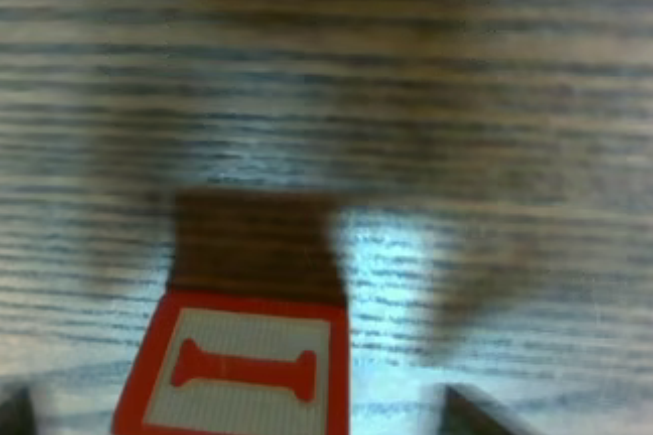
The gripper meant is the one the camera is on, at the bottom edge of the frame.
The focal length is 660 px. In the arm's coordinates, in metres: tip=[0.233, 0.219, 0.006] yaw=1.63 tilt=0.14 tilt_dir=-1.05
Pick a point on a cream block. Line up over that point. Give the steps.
Cream block: pixel (238, 383)
Going straight down, the gripper lands at: (232, 418)
Offset right in the picture ~ 0.002 m
Offset up in the picture ~ 0.009 m
Picture right, in the arm's axes = (cos(yaw), sin(yaw)) = (cos(1.63), sin(1.63)) = (-0.059, 0.998)
Picture up, in the arm's axes = (-sin(yaw), cos(yaw)) = (-0.998, -0.059)
Move = offset right * picture right + offset up * picture up = 0.002 * (-0.059, 0.998) + 0.009 * (-0.998, -0.059) = (-0.009, 0.001) m
Target = tip + move = (0.233, 0.219) + (-0.009, 0.001) = (0.224, 0.220) m
Length of the move = sqrt((-0.009)**2 + 0.001**2) = 0.009 m
Lined up already (within 0.02 m)? 0.009 < 0.02, so yes
